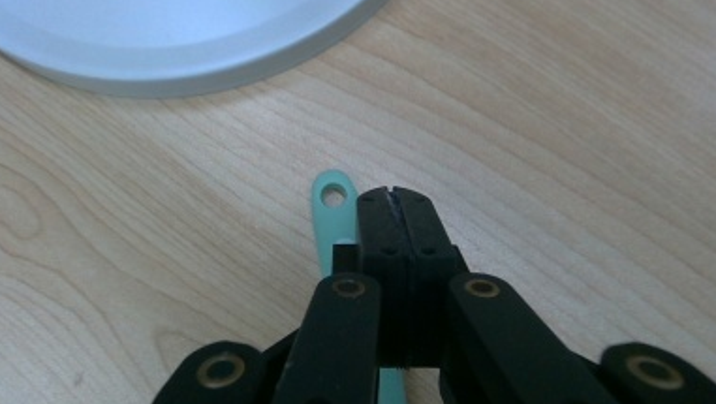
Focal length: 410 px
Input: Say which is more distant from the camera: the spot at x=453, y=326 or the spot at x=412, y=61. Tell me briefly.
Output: It's the spot at x=412, y=61.
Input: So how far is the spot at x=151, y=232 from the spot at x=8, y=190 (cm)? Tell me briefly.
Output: 5.2 centimetres or so.
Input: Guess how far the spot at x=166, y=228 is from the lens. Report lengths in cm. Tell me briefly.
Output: About 13.1 centimetres.
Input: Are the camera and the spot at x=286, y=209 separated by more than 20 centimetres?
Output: No
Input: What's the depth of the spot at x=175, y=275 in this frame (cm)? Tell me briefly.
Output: Its depth is about 12.8 centimetres.
